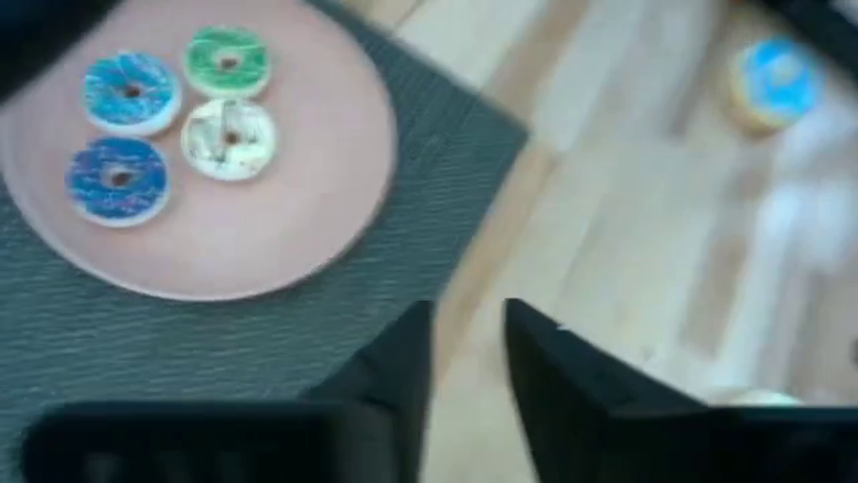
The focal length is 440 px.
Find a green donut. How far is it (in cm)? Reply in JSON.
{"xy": [228, 66], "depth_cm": 25.7}
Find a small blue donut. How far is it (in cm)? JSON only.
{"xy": [117, 179], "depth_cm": 22.4}
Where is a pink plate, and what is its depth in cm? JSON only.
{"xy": [243, 236], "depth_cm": 24.6}
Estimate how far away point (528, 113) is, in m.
0.338
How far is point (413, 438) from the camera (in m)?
0.077
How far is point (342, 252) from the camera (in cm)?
26.7
